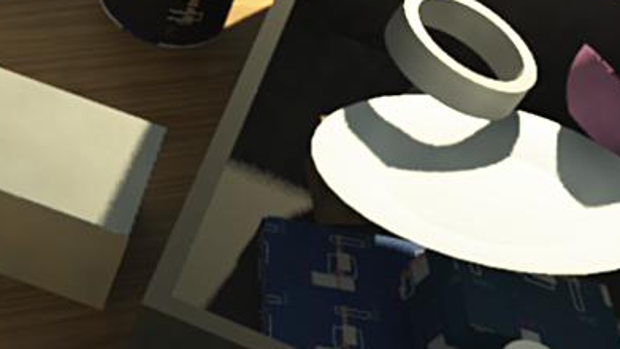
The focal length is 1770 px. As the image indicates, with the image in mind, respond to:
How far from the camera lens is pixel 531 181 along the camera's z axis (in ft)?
3.38

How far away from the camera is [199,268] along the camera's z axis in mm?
1025

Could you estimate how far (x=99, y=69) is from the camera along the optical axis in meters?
1.11

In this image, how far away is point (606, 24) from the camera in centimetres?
114.9

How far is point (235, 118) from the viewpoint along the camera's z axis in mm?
947

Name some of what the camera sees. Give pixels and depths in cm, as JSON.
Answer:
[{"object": "plate", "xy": [490, 186], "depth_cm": 101.4}, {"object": "bowl", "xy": [614, 111], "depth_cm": 104.1}]

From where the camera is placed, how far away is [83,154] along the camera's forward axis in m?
0.97
